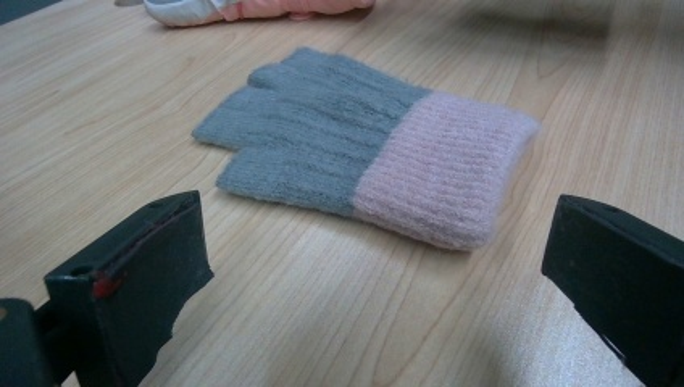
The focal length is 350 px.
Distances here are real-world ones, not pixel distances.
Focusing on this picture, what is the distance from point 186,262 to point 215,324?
0.050m

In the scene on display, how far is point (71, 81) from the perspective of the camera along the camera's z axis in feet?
0.836

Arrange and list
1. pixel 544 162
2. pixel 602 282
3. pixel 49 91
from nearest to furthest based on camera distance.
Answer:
pixel 602 282, pixel 544 162, pixel 49 91

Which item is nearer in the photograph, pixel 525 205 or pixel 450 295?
pixel 450 295

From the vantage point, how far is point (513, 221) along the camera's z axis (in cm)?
14.0

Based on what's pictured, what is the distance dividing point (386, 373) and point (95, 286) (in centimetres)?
8.5

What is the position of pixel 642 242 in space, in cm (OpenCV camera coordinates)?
(5.4, 0.9, 6.3)

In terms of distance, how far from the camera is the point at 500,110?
156 millimetres

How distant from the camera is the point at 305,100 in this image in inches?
7.36

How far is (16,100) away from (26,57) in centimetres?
7.8

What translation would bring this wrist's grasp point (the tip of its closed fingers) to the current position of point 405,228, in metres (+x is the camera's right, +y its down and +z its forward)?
(0.015, 0.006, 0.020)

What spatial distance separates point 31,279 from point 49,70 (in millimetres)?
209

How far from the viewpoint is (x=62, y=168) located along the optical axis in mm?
189

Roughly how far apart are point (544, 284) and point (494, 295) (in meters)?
0.018

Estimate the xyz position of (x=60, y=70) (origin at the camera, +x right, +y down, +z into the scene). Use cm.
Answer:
(-21.8, -9.6, 26.9)

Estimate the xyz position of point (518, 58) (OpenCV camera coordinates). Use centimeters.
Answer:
(11.0, -8.4, 21.6)

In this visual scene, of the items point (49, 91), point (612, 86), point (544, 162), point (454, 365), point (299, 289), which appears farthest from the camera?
point (49, 91)

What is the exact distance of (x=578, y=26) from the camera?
236 mm

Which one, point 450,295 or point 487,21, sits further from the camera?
point 487,21

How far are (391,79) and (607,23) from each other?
0.548 feet

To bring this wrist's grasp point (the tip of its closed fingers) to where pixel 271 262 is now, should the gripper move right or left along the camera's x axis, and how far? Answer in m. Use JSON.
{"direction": "left", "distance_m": 0.037}

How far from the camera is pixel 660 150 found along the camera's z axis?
0.514 ft

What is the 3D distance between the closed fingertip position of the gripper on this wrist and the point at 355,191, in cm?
3.0

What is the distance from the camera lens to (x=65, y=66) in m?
0.272

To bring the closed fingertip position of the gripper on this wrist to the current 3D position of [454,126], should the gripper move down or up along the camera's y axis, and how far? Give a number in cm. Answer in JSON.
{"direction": "up", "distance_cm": 3.7}

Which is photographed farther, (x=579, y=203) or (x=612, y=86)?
(x=612, y=86)

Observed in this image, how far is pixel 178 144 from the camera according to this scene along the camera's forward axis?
19.3 centimetres
